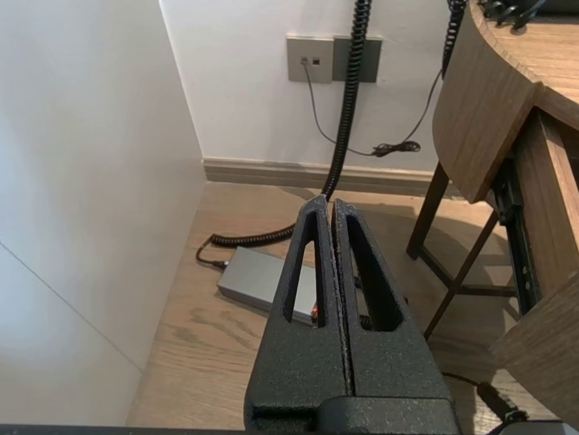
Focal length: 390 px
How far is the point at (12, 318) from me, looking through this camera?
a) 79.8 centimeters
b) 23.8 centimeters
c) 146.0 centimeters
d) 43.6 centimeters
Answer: d) 43.6 centimeters
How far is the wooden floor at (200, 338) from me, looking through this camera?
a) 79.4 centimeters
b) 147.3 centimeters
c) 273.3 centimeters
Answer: a) 79.4 centimeters
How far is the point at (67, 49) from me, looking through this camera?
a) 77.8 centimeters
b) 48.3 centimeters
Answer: b) 48.3 centimeters
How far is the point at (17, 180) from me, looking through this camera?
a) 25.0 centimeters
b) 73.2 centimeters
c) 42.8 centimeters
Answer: c) 42.8 centimeters
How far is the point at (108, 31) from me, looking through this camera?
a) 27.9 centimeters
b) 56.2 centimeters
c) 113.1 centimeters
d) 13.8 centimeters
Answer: b) 56.2 centimeters
